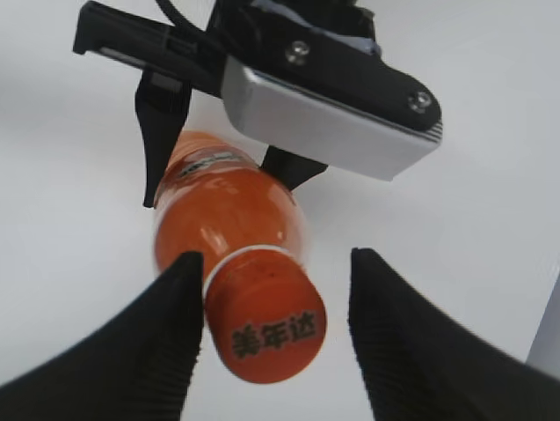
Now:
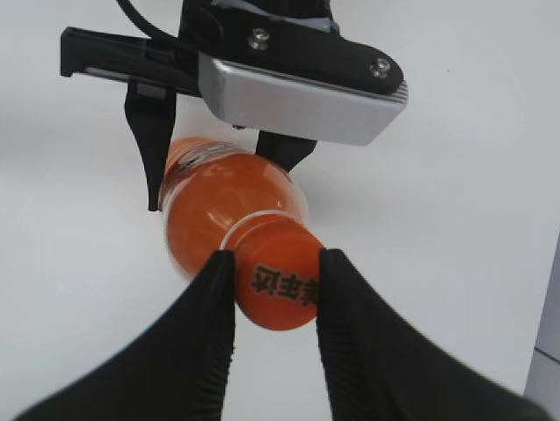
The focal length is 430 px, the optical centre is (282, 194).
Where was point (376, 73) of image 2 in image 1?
[414, 107]
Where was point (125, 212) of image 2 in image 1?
[119, 198]
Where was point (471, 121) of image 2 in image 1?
[487, 159]
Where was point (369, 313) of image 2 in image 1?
on the gripper
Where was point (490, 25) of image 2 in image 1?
[522, 66]
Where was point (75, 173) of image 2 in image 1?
[73, 151]
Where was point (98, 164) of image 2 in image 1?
[99, 144]
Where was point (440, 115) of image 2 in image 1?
[457, 149]
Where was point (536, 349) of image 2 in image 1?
hidden
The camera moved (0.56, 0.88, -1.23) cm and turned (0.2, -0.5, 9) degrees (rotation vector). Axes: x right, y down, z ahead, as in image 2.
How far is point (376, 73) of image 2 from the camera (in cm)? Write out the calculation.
In image 1: (414, 107)
Lens distortion: small
Corrected for the turn = (414, 107) rotated by (-0.2, 0.5, -9) degrees = (403, 88)
Parallax in x = 403 - 376 = 27 px
Pixels from centre = 403 - 282 = 121 px
Depth = (focal length · move right - pixels from centre · move ahead) / parallax = (430 · 0.56 - 121 · (-1.23)) / 27 = (240.8 - (-148.83)) / 27 = 389.63 / 27 = 14.4 cm
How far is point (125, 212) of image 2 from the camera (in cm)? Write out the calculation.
In image 1: (119, 198)
Lens distortion: small
Corrected for the turn = (119, 198) rotated by (-0.2, 0.5, -9) degrees = (126, 225)
Parallax in y = 225 - 212 = 13 px
Pixels from centre = 225 - 194 = 31 px
Depth = (focal length · move down - pixels from centre · move ahead) / parallax = (430 · 0.88 - 31 · (-1.23)) / 13 = (378.4 - (-38.13)) / 13 = 416.53 / 13 = 32.0 cm
